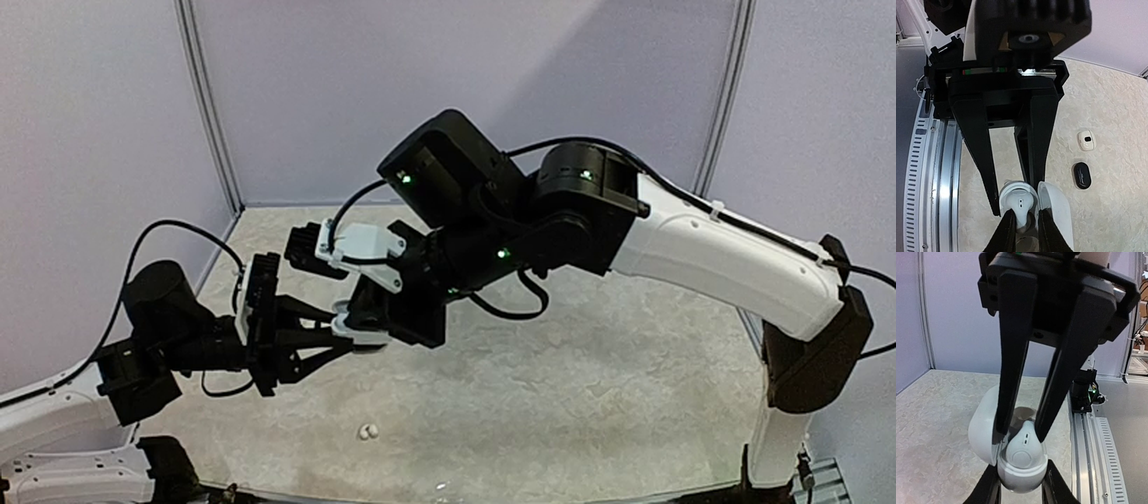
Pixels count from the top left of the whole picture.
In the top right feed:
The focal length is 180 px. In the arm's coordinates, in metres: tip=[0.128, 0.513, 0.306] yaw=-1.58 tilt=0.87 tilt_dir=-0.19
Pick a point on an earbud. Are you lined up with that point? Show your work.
Earbud: pixel (1019, 202)
Where the gripper would land, going straight down: (1026, 217)
Gap right in the image ≈ -0.004 m
Gap up in the image ≈ 0.010 m
Image right, in the arm's axes = (cos(yaw), sin(yaw)) = (cos(-1.58), sin(-1.58)) = (-0.009, -1.000)
Image up, in the arm's axes = (-sin(yaw), cos(yaw)) = (1.000, -0.009)
Move = gap right · image right + gap up · image up = -0.004 · (-0.009, -1.000) + 0.010 · (1.000, -0.009) = (0.010, 0.004) m
Target = tip + move = (0.128, 0.513) + (0.010, 0.004) = (0.138, 0.517) m
Distance to move = √(0.010² + 0.004²) = 0.011 m
Lined up (within 0.02 m)? 0.011 < 0.02, so yes
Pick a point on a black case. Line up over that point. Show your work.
Black case: pixel (1082, 175)
Where the gripper would land, going straight down: (1026, 217)
Gap right in the image ≈ 0.193 m
Gap up in the image ≈ 0.062 m
Image right, in the arm's axes = (cos(yaw), sin(yaw)) = (cos(-1.58), sin(-1.58)) = (-0.009, -1.000)
Image up, in the arm's axes = (-sin(yaw), cos(yaw)) = (1.000, -0.009)
Move = gap right · image right + gap up · image up = 0.193 · (-0.009, -1.000) + 0.062 · (1.000, -0.009) = (0.060, -0.194) m
Target = tip + move = (0.128, 0.513) + (0.060, -0.194) = (0.188, 0.319) m
Distance to move = √(0.060² + (-0.194)²) = 0.203 m
Lined up before the move (within 0.02 m)? 0.203 ≥ 0.02, so no
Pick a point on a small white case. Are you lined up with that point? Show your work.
Small white case: pixel (1086, 141)
Where the gripper would land, going straight down: (1026, 217)
Gap right in the image ≈ 0.225 m
Gap up in the image ≈ 0.153 m
Image right, in the arm's axes = (cos(yaw), sin(yaw)) = (cos(-1.58), sin(-1.58)) = (-0.009, -1.000)
Image up, in the arm's axes = (-sin(yaw), cos(yaw)) = (1.000, -0.009)
Move = gap right · image right + gap up · image up = 0.225 · (-0.009, -1.000) + 0.153 · (1.000, -0.009) = (0.151, -0.226) m
Target = tip + move = (0.128, 0.513) + (0.151, -0.226) = (0.279, 0.287) m
Distance to move = √(0.151² + (-0.226)²) = 0.272 m
Lined up (within 0.02 m)? 0.272 ≥ 0.02, so no
